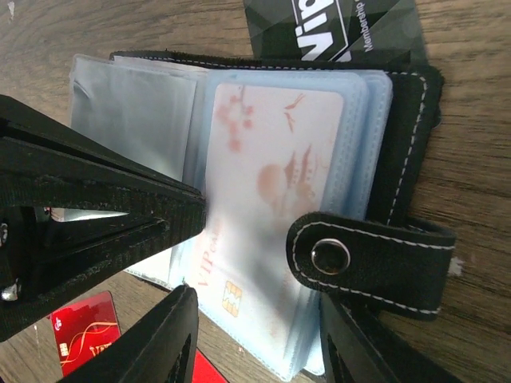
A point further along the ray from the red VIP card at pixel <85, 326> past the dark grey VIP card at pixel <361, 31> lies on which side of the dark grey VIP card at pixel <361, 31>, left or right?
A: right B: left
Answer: A
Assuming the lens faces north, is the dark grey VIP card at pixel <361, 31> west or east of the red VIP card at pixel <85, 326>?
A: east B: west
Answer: A
